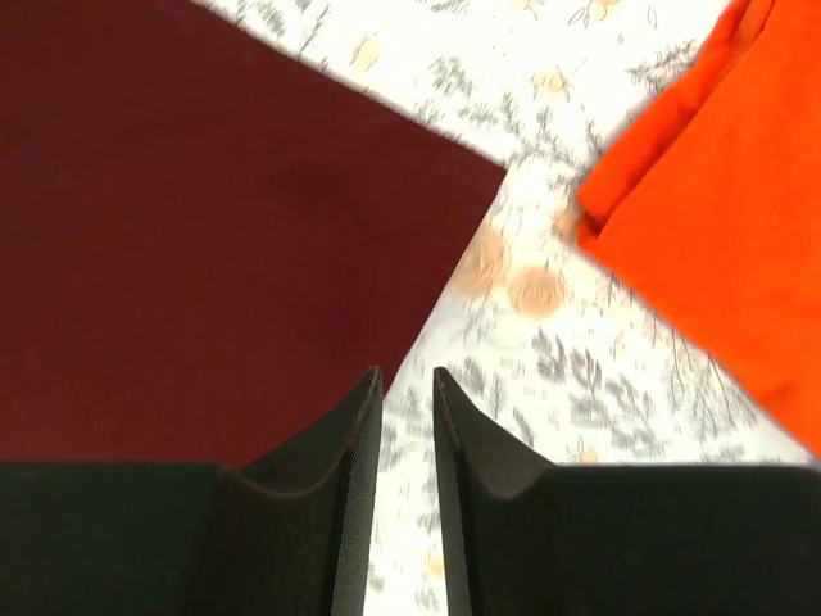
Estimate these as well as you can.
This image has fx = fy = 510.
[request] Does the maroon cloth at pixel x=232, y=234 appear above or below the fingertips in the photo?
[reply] Above.
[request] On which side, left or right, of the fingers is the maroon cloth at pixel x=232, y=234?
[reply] Left.
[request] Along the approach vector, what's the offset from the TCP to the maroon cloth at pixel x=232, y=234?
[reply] ~10.4 centimeters.
